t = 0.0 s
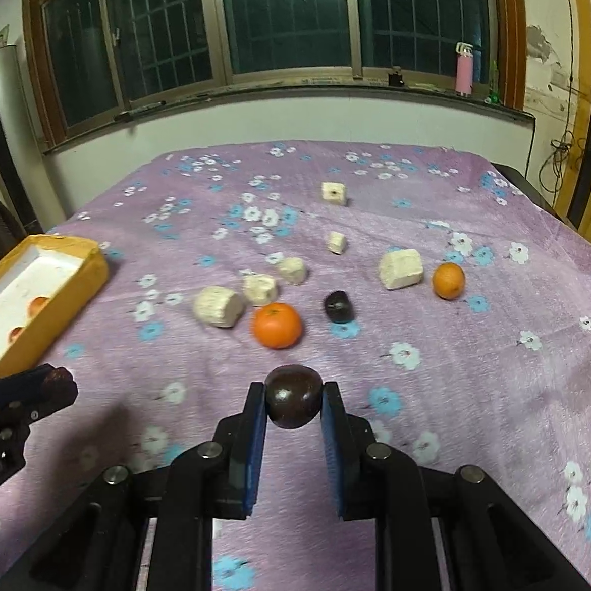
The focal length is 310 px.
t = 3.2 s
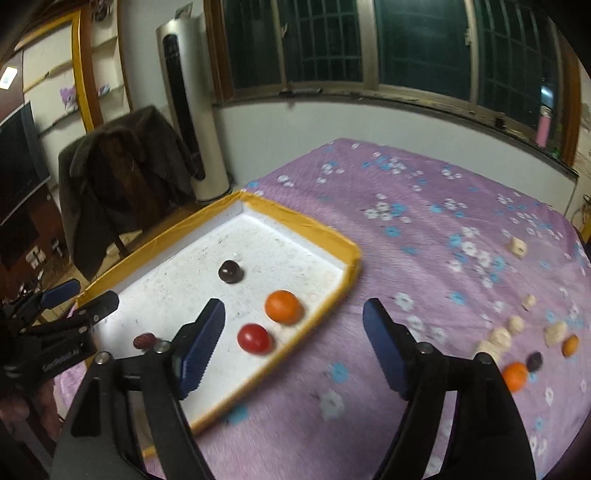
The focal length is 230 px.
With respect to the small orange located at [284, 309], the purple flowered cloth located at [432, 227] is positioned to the right in the frame.
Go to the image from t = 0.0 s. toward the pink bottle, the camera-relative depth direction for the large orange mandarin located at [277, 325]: farther
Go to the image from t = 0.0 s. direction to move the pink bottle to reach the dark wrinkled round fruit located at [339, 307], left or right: left
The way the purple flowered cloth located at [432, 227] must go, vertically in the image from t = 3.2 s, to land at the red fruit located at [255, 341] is down.
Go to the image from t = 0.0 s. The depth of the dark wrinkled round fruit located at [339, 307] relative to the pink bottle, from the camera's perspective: closer.
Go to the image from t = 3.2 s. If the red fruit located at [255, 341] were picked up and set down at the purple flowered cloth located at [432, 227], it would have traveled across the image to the right.
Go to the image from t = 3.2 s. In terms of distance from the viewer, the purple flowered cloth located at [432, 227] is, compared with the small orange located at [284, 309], farther.
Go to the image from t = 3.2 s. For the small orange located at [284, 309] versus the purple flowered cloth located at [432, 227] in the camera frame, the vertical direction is down.
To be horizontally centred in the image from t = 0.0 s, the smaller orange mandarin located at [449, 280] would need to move left.
